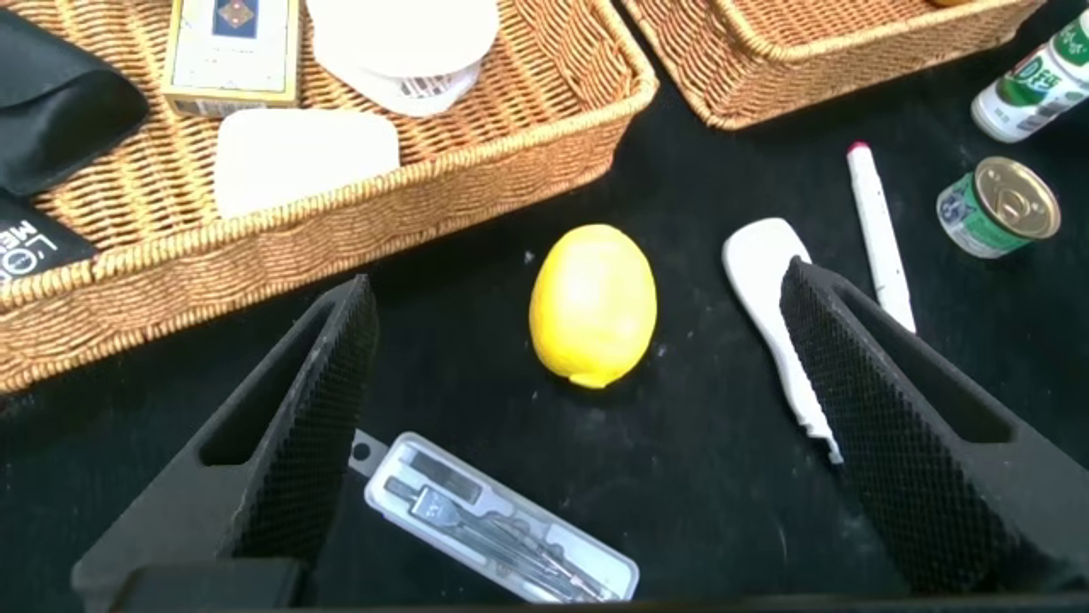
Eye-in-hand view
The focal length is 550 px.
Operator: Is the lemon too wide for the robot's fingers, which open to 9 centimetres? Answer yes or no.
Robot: No
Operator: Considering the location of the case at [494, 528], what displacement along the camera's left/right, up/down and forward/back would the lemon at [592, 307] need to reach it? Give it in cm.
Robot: Left by 4 centimetres, then down by 10 centimetres, then back by 1 centimetre
